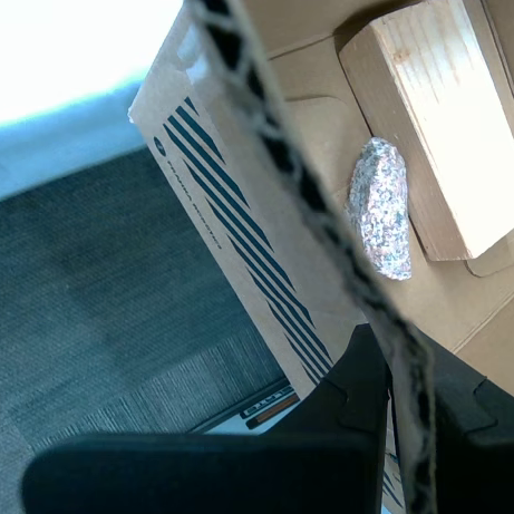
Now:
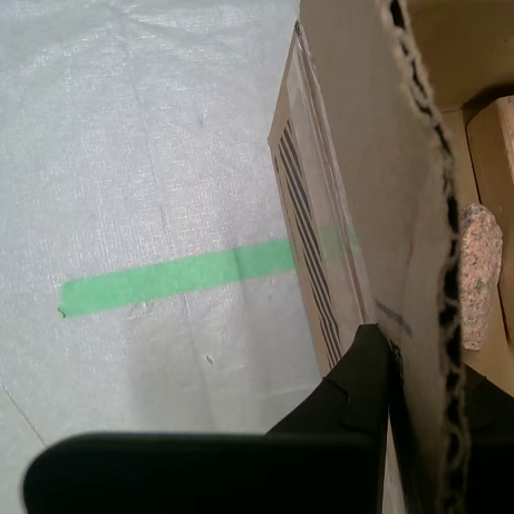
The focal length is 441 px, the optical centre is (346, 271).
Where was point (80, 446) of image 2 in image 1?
on the gripper
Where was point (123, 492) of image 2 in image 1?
on the gripper
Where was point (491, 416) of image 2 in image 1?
on the gripper
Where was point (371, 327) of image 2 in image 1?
on the gripper
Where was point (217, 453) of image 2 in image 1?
on the gripper
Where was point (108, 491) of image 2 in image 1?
on the gripper
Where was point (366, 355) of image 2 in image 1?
on the gripper
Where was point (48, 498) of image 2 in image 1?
on the gripper
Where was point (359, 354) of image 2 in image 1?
on the gripper
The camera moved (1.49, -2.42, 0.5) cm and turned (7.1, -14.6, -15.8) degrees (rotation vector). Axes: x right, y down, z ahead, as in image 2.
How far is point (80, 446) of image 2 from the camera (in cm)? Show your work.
Same point in image 1: it moves with the camera, so can't triangulate
Depth ≈ 3.4 cm
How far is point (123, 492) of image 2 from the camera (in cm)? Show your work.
Same point in image 1: it moves with the camera, so can't triangulate
Depth ≈ 3.5 cm
